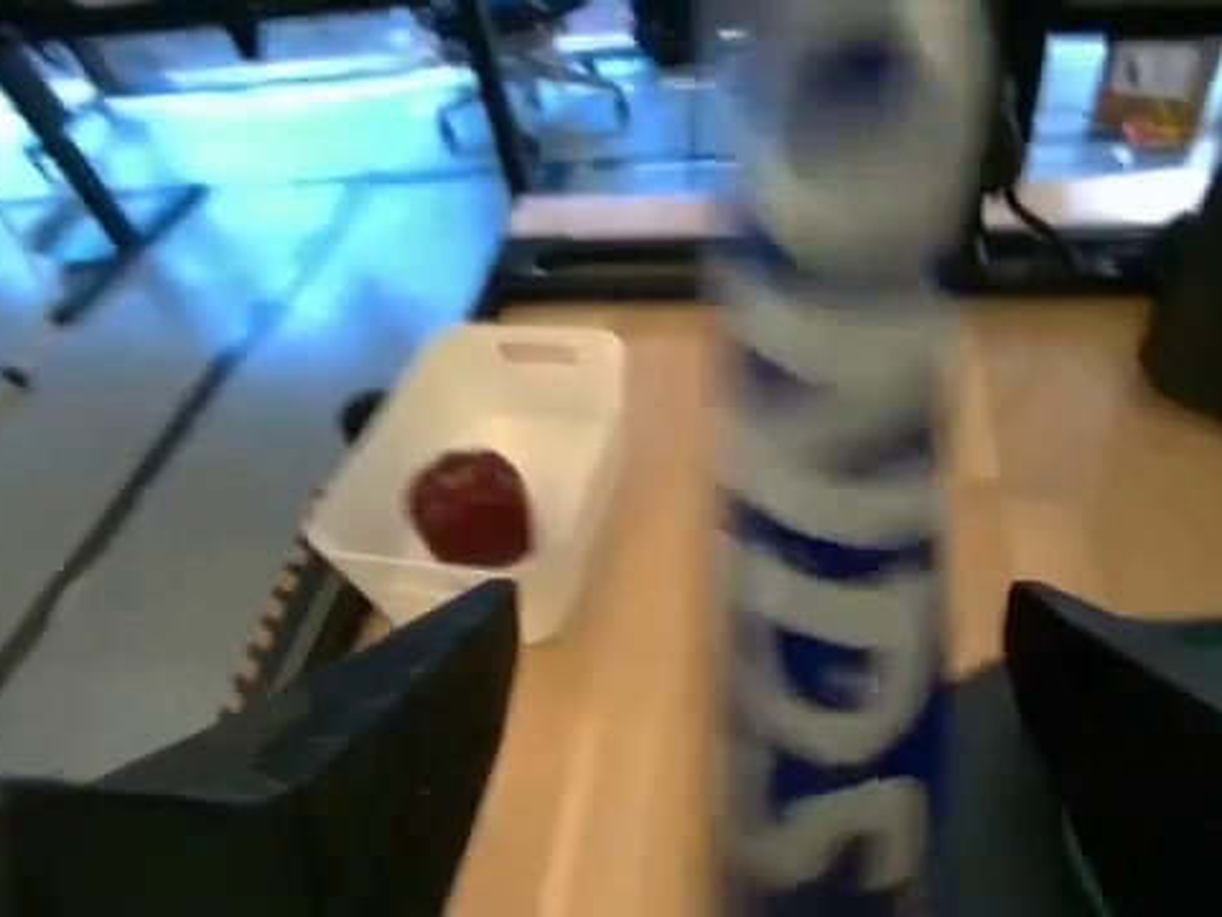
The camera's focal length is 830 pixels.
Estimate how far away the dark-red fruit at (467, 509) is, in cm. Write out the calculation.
Physical size ≈ 6.7 cm
Edge pixels: (408, 509), (530, 509)
Apparent size = 530 - 408 = 122 px
Depth = focal length × physical size / apparent size = 830 × 6.7 / 122 = 45.6 cm
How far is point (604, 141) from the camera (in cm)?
275.5
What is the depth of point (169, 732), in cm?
144.1
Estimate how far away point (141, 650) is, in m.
1.567
